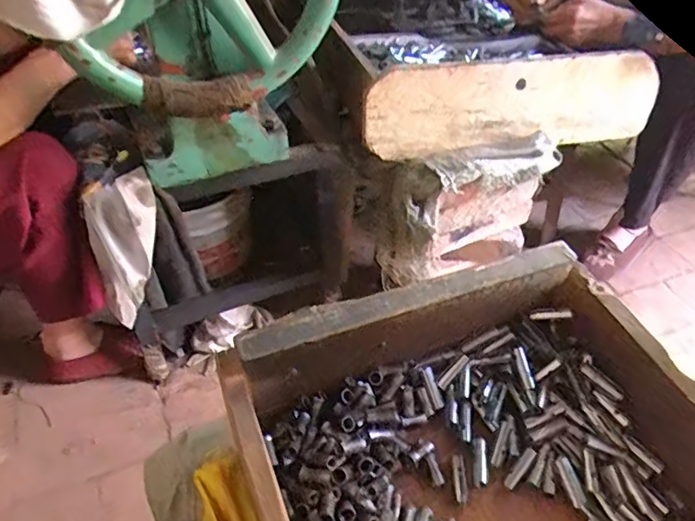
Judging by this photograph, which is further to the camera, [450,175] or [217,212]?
[217,212]

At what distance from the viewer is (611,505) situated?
420mm

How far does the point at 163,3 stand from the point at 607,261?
103.6 centimetres

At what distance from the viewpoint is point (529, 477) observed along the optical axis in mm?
443

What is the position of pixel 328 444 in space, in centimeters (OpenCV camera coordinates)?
(-1.5, 14.4, 42.7)

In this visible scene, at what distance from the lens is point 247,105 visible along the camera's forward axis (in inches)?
28.81

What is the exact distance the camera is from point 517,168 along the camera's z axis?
918mm

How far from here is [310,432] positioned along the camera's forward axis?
43.8 centimetres

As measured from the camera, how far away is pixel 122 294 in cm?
86.9

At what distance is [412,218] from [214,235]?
38.5cm

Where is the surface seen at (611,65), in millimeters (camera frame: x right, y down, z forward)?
(426, -315, 886)

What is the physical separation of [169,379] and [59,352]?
19.5 cm

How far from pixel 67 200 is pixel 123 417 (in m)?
0.391

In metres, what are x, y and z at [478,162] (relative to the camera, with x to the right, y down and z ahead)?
(0.210, -0.156, 0.876)

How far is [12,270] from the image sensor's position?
80.7 centimetres

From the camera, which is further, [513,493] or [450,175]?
[450,175]

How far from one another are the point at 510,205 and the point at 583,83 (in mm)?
228

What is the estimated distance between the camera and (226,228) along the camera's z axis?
40.88 inches

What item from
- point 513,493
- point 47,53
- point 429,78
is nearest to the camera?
point 513,493

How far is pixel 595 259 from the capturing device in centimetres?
123.3

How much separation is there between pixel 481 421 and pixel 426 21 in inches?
42.01

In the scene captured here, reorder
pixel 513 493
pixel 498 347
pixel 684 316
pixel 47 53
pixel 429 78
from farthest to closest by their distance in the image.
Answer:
pixel 684 316
pixel 429 78
pixel 47 53
pixel 498 347
pixel 513 493
